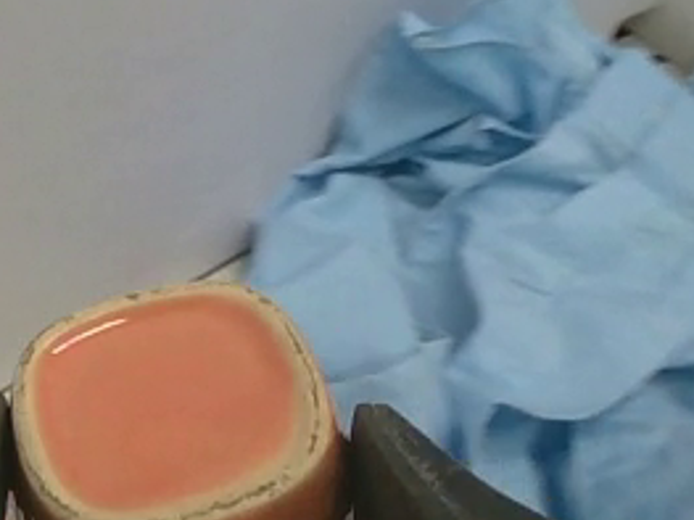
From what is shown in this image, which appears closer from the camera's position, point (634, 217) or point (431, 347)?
point (431, 347)

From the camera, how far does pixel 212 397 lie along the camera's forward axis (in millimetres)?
139

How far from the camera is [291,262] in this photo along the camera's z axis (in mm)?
451

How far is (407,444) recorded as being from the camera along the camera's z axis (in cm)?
12.5

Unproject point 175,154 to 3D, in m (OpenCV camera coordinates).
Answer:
(-0.069, -0.042, 0.411)

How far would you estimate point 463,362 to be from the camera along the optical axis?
40.0 cm

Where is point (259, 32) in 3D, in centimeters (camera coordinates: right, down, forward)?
(-3.4, -8.8, 40.5)

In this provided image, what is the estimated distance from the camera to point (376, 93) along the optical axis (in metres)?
0.50

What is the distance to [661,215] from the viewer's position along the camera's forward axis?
1.647ft

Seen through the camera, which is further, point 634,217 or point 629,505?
point 634,217

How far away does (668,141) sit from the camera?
52.3 cm

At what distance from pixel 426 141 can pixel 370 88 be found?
3.7 cm

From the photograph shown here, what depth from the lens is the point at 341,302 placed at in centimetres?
42.4

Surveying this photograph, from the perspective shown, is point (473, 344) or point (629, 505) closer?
point (629, 505)

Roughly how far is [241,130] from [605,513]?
0.680ft

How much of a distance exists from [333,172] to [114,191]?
5.40 inches

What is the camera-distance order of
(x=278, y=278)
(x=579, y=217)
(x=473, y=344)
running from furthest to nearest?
1. (x=579, y=217)
2. (x=278, y=278)
3. (x=473, y=344)

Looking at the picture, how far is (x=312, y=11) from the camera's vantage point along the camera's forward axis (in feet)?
1.39

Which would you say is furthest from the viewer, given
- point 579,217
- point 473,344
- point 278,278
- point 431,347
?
point 579,217

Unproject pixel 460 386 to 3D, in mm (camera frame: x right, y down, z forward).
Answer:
(39, 45, 373)

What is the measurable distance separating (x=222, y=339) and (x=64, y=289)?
27.7 centimetres

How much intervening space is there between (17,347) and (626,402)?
24.5cm

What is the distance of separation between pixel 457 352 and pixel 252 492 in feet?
0.95
